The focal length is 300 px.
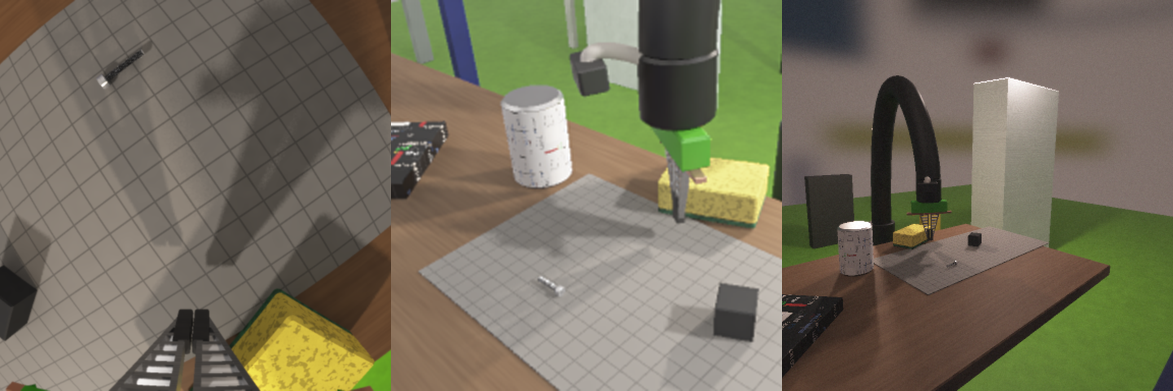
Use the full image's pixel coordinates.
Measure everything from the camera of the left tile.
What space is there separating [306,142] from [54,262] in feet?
0.578

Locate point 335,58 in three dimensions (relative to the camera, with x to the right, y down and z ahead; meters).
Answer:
(0.086, -0.086, 0.162)

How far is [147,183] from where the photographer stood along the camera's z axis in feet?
0.575

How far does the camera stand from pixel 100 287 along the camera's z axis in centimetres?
18.2

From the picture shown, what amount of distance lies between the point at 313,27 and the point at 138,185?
148 millimetres

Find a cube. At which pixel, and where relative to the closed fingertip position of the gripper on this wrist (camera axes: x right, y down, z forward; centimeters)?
(2, 301), offset (-11.8, 0.0, -0.2)

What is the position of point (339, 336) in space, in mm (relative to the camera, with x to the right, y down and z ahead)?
(80, 80, 145)

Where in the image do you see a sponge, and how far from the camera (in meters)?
(299,348), 0.135 meters

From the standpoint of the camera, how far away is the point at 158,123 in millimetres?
172

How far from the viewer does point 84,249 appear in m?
0.181

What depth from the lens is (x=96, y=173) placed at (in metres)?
0.177

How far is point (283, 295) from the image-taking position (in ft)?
0.531

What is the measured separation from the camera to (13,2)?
0.175m

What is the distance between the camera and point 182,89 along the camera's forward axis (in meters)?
0.170

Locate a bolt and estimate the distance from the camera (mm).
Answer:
(117, 70), 166 mm

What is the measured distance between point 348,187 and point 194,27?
0.447 feet
